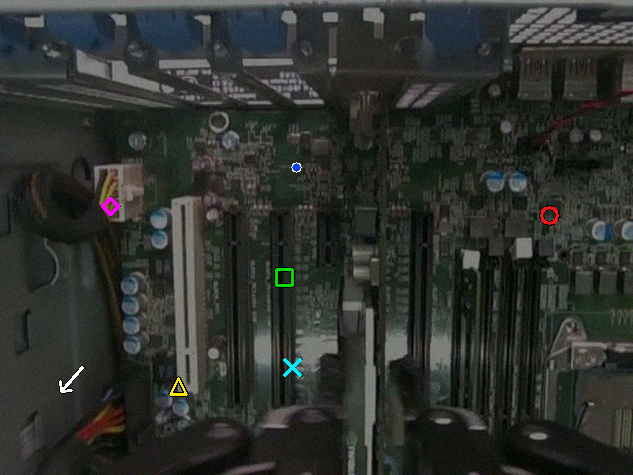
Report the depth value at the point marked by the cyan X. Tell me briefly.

About 25 cm from the camera.

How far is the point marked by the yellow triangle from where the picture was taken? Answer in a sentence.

The depth is 24 cm.

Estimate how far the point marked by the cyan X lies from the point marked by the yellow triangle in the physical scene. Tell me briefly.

Estimated: 5 cm.

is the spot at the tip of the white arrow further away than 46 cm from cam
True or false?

false

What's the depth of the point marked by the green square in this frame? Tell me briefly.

Roughly 24 cm.

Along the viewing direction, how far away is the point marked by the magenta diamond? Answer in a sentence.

It's roughly 22 cm from the lens.

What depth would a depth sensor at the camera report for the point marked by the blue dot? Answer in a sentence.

I'd say 24 cm.

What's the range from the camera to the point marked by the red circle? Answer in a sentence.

The camera is 23 cm from the point marked by the red circle.

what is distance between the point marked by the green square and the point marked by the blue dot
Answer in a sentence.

I get 5 cm.

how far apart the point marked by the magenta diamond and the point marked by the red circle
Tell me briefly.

Approximately 18 cm.

